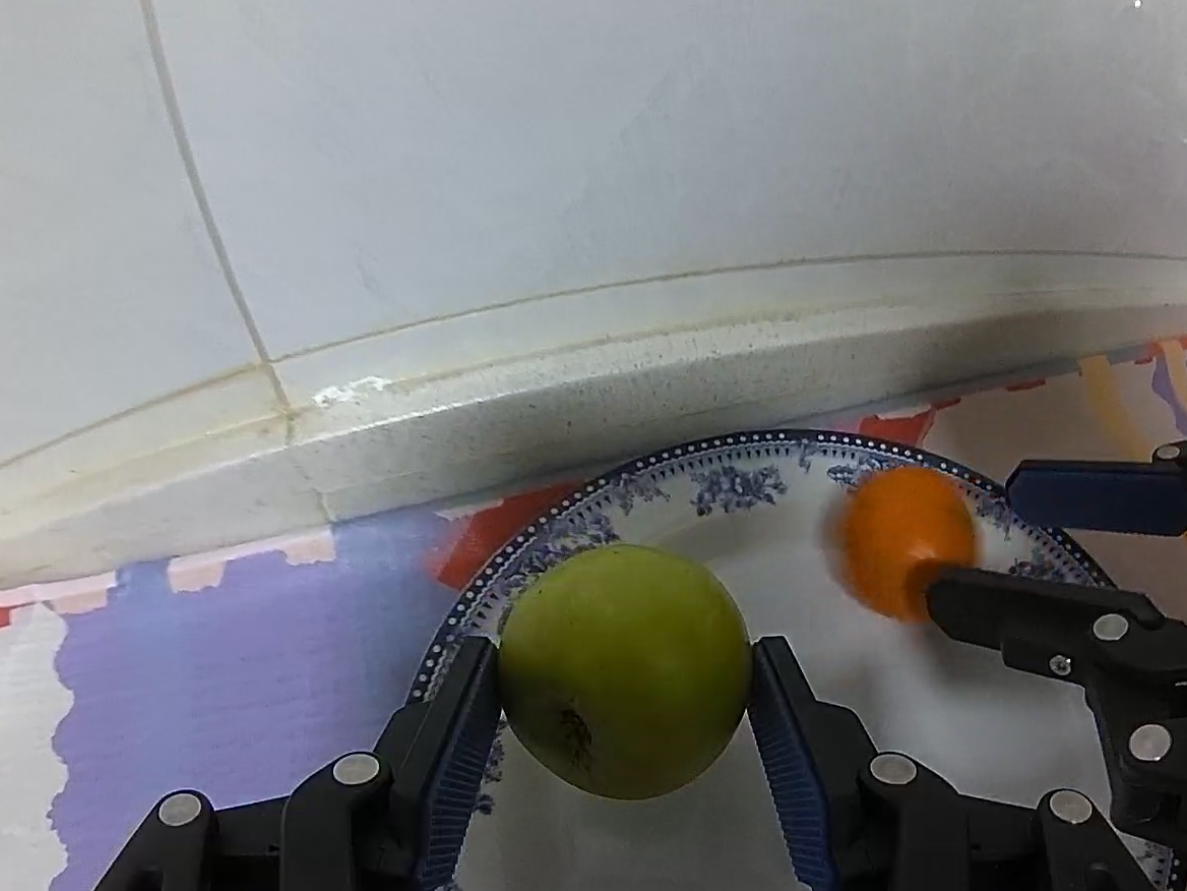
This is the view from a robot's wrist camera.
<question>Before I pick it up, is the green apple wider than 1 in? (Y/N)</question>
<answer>Y.</answer>
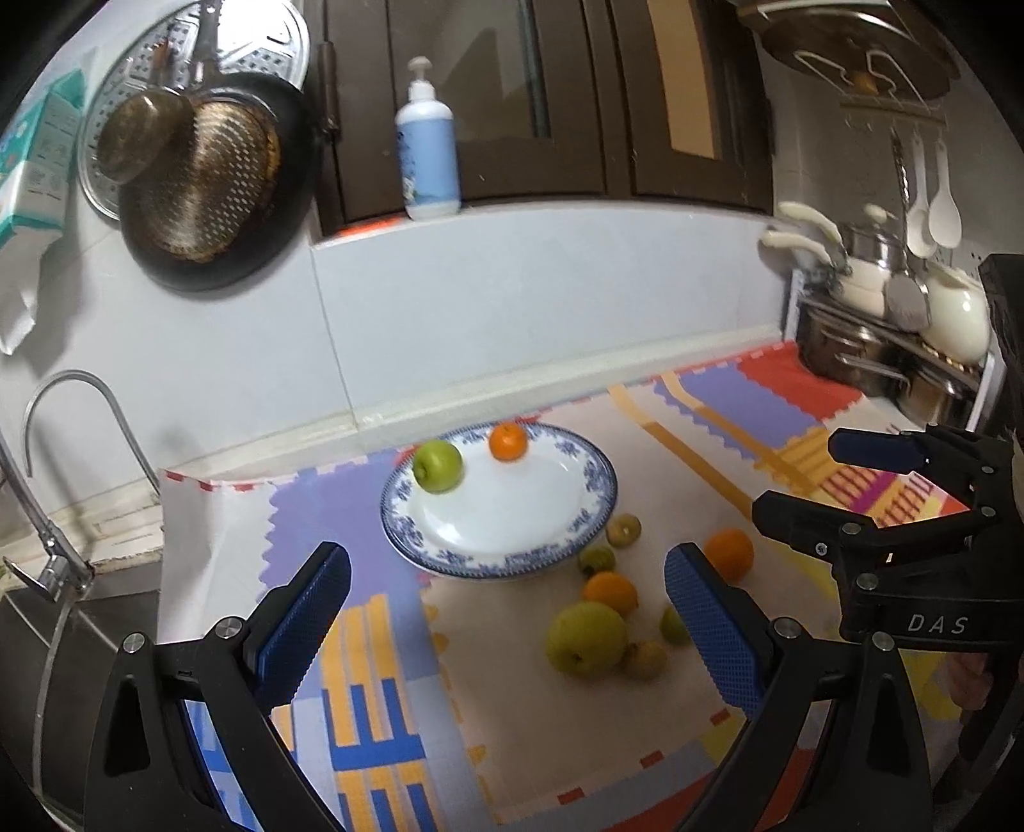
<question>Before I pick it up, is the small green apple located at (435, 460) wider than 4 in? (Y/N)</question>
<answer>N.</answer>
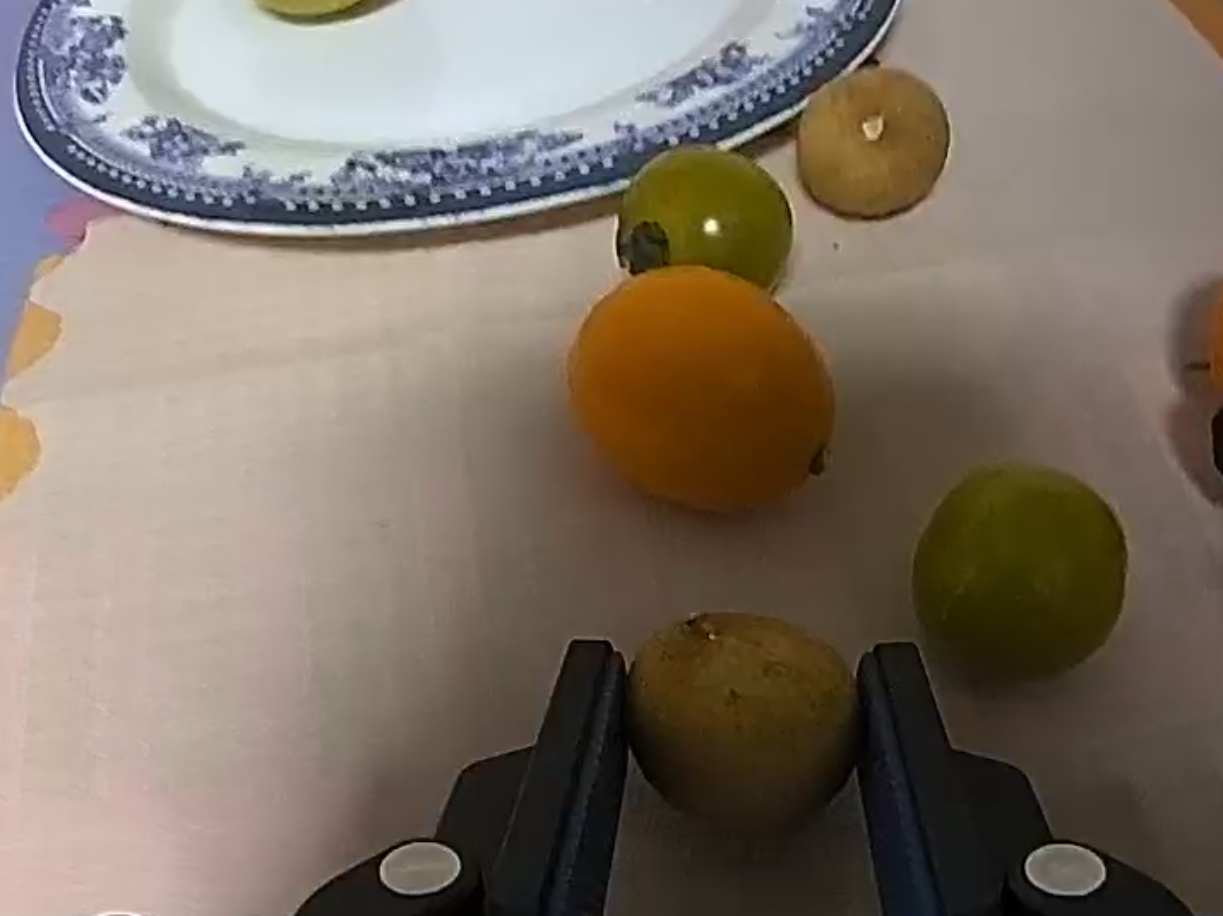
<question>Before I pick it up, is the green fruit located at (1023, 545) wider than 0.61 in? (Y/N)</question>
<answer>Y.</answer>
